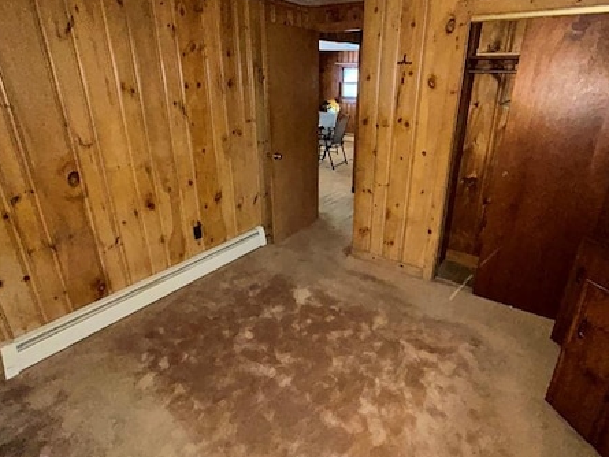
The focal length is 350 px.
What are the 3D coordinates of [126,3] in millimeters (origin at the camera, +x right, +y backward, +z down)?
(-1076, -2143, -1381)

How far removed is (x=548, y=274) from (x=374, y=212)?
138 cm

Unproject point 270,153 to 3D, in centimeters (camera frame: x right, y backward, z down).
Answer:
(-31, -333, -72)

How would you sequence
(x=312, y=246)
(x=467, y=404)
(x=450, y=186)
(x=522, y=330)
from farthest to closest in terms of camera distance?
1. (x=312, y=246)
2. (x=450, y=186)
3. (x=522, y=330)
4. (x=467, y=404)

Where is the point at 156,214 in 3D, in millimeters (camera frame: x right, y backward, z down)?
(-1072, -2631, -114)

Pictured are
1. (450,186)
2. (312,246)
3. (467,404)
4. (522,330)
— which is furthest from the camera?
(312,246)

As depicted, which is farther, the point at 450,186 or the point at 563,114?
the point at 450,186

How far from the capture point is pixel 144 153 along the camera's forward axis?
245cm

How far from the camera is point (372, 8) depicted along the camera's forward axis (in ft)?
8.26

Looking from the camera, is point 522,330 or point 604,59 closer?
point 604,59

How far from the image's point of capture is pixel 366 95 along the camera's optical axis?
9.05ft

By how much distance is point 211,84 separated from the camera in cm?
273

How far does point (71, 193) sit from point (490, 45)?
3.07 metres

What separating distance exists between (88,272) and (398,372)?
6.70 ft

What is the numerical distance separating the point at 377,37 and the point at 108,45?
1.82 meters

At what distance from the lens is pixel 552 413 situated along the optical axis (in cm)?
173

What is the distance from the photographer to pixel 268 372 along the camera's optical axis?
205 centimetres

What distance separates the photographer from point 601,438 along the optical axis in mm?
1514

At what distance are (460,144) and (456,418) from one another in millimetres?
2041

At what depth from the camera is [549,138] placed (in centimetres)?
212

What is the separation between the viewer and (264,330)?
239cm

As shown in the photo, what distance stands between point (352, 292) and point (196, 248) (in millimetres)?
1349

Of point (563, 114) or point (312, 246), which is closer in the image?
point (563, 114)
